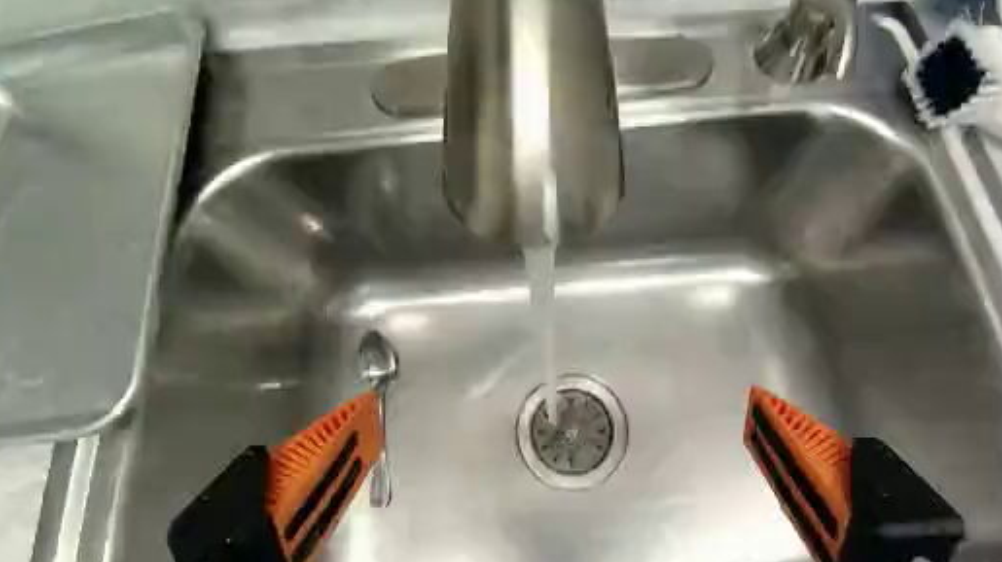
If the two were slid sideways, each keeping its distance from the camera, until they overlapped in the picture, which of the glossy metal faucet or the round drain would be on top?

the glossy metal faucet

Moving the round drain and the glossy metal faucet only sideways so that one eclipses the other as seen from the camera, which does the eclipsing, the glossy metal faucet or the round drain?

the glossy metal faucet

